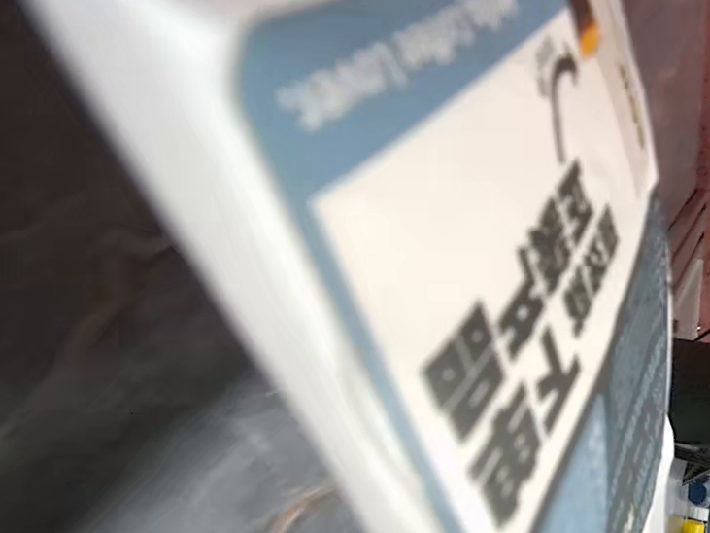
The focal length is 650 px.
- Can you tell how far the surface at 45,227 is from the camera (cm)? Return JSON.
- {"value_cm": 10.7}
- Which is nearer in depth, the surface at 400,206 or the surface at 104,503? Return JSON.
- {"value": "surface at 400,206"}
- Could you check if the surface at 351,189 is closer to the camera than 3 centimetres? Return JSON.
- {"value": false}
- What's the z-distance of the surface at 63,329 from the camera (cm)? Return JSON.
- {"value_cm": 11.1}
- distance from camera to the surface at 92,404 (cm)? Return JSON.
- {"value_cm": 11.6}
